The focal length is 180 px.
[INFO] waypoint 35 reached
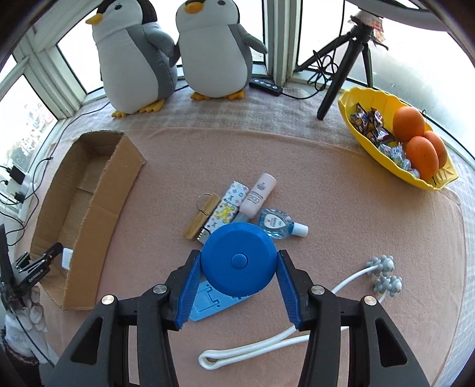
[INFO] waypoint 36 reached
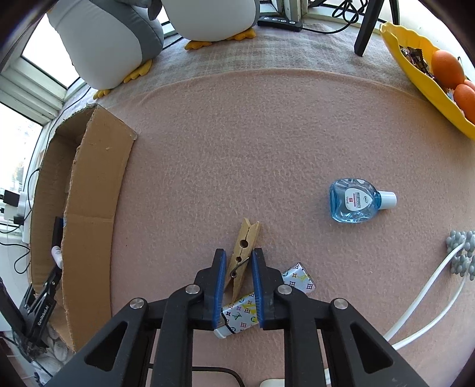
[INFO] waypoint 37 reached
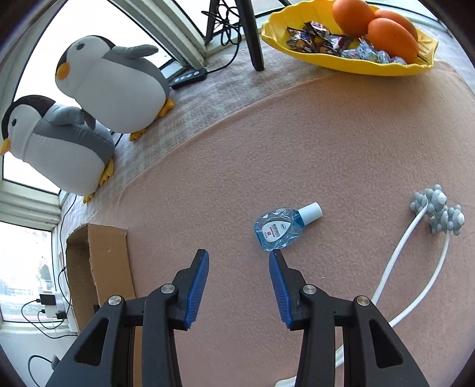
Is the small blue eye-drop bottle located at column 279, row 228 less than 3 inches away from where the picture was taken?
no
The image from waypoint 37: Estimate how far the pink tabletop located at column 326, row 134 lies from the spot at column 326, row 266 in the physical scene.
4.7 inches
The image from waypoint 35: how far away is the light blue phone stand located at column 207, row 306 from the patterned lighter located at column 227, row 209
4.3 inches
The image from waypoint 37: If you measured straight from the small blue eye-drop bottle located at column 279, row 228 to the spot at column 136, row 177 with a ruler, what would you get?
8.9 inches
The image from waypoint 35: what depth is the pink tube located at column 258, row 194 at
7.9 inches
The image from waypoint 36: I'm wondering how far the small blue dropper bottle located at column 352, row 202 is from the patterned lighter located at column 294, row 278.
2.4 inches
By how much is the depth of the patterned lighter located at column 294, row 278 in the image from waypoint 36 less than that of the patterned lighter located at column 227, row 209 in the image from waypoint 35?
3.7 inches
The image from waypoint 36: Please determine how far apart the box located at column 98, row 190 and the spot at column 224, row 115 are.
5.3 inches
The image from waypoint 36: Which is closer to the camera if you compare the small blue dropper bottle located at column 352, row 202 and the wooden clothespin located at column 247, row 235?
the small blue dropper bottle
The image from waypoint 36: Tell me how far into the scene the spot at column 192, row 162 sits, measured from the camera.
5.9 inches
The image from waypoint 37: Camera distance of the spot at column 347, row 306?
2.6 inches
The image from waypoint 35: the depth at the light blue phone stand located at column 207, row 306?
6.8 inches
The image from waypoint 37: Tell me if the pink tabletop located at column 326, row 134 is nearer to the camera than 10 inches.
yes
